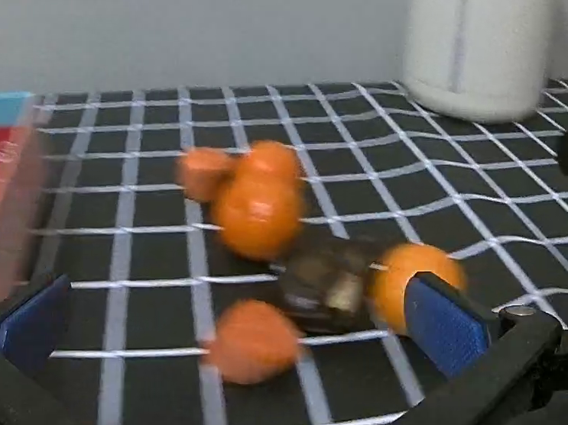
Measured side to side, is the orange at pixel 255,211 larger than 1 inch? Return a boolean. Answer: true
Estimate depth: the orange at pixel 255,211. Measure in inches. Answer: 10.6 inches
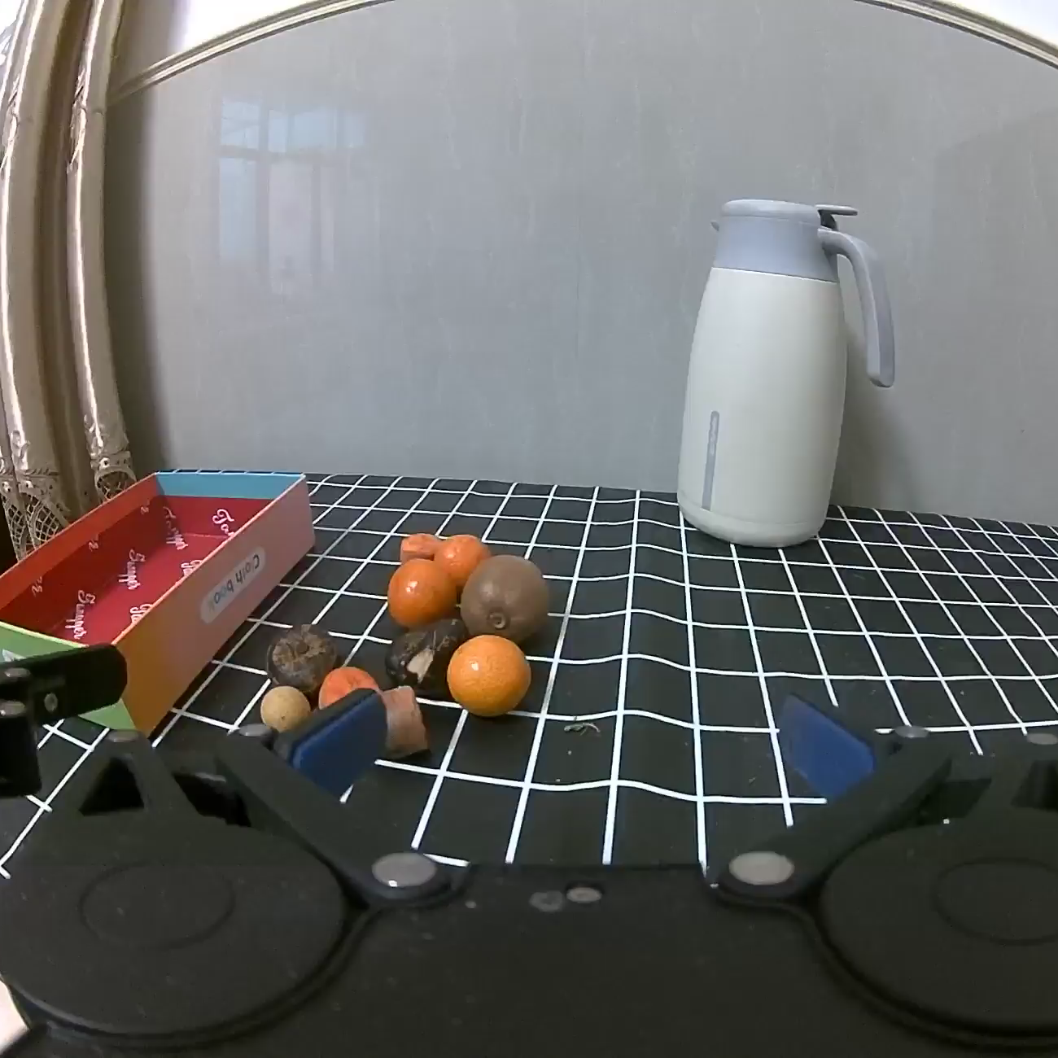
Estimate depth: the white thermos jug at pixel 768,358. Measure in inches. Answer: 16.1 inches
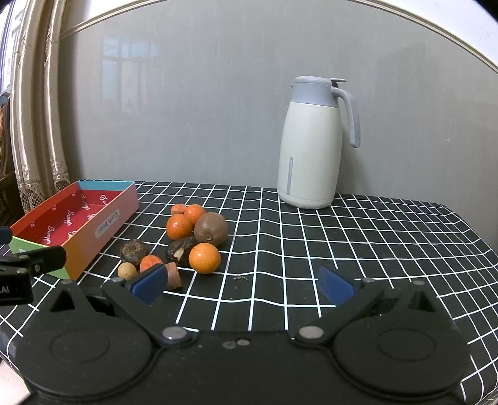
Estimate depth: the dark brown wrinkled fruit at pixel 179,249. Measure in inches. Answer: 11.5 inches
